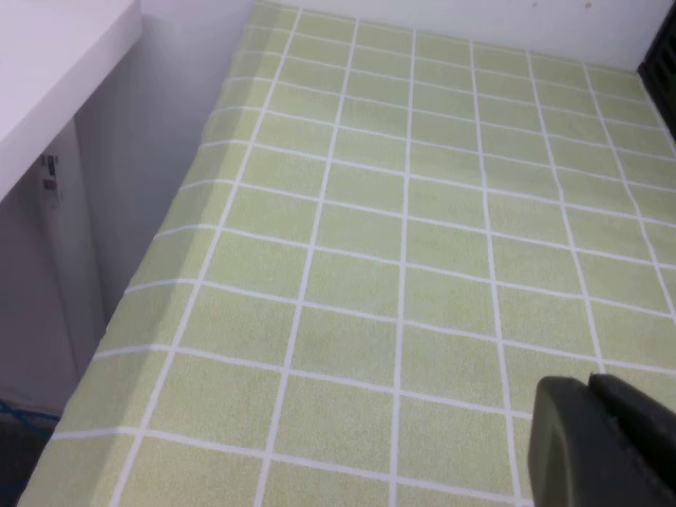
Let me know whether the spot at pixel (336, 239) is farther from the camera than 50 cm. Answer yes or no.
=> no
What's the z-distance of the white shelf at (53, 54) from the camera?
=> Approximately 42.0 cm.
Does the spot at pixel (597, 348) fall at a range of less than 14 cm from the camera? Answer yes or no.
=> no
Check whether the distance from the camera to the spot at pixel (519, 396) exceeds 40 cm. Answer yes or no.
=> no
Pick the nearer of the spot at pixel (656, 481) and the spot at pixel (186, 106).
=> The spot at pixel (656, 481) is nearer.
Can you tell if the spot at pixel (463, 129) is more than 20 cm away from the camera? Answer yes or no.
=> yes
